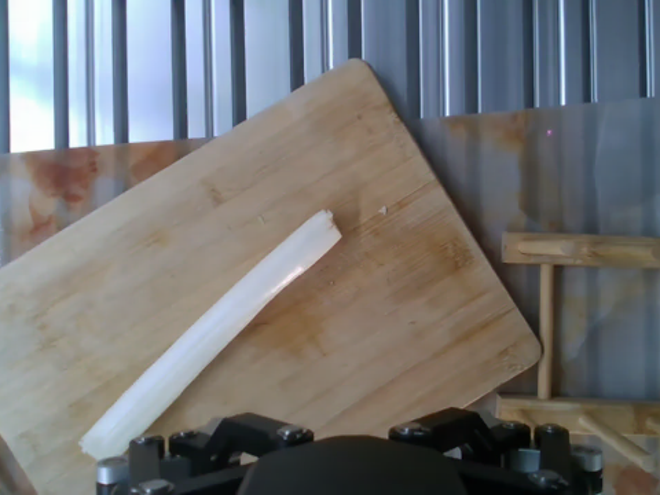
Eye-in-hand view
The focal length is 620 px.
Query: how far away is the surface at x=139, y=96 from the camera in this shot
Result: about 42.9 centimeters
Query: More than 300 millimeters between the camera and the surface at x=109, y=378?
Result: yes
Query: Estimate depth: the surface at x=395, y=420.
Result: about 40.9 centimeters
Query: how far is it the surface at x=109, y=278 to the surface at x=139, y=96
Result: about 12.4 centimeters
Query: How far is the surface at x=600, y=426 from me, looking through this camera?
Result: about 41.0 centimeters
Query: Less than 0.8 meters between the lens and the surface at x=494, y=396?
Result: yes
